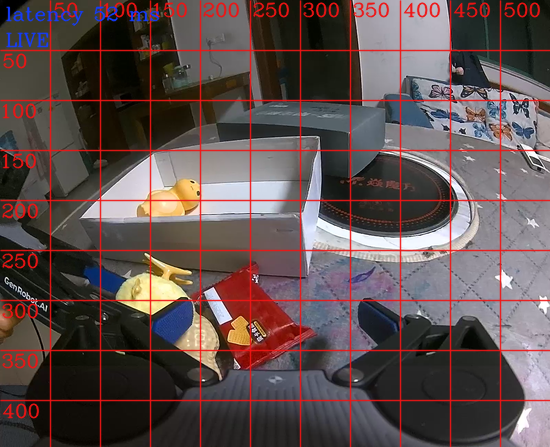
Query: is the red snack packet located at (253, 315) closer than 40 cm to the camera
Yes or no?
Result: yes
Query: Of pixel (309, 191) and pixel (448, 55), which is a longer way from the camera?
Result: pixel (448, 55)
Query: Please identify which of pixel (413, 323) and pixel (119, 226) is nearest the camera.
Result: pixel (413, 323)
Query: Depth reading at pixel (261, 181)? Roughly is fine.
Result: ~38 cm
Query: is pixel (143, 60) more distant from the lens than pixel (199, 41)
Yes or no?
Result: yes
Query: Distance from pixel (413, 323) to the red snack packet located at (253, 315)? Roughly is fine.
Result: ~12 cm
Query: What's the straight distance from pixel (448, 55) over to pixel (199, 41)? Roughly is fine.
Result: ~220 cm
